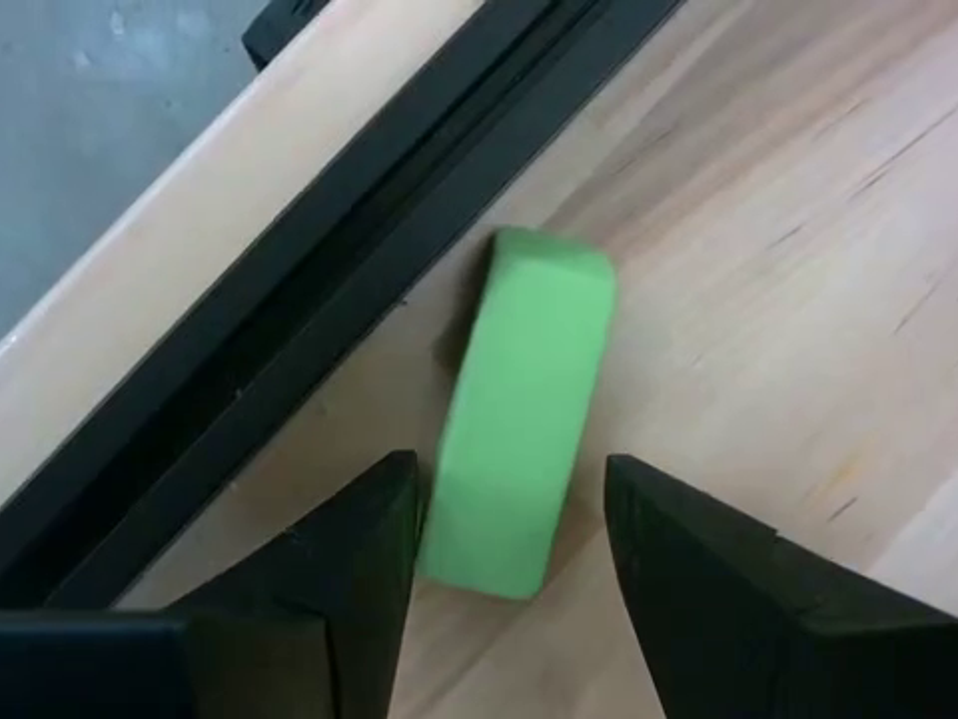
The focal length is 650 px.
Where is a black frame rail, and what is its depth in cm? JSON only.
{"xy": [310, 322], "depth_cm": 9.9}
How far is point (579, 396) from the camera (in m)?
0.10
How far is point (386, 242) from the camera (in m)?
0.10
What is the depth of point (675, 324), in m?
0.11
